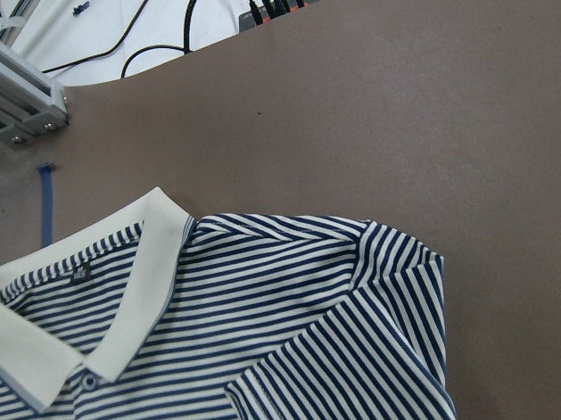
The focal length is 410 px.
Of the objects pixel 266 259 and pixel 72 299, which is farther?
pixel 72 299

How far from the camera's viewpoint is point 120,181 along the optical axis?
12.56 inches

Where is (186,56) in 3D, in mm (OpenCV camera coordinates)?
(-77, -126, 338)

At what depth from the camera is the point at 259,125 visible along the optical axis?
11.77 inches

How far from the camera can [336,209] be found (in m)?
0.265

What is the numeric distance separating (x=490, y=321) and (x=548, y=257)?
47 mm

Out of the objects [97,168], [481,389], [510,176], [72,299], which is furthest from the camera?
[97,168]

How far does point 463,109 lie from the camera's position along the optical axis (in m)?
0.260

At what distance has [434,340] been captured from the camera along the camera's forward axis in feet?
0.708

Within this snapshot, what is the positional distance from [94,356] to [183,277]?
7.5 cm

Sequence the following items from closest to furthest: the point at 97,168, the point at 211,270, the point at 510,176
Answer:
the point at 510,176 < the point at 211,270 < the point at 97,168

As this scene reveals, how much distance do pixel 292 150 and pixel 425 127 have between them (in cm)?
8.8

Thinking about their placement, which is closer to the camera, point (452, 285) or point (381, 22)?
point (452, 285)

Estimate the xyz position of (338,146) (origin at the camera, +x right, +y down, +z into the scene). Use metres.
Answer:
(0.039, -0.043, 0.276)

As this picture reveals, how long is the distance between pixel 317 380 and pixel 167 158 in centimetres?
19.1

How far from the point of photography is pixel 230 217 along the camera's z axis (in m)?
0.274

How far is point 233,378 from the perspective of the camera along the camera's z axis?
0.247m

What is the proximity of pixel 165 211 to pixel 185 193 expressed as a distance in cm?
2.3

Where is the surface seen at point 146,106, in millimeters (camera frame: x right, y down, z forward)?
(-108, -84, 334)

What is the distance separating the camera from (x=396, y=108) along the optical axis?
0.273 metres

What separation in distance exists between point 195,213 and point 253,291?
74mm

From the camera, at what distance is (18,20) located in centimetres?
53.6
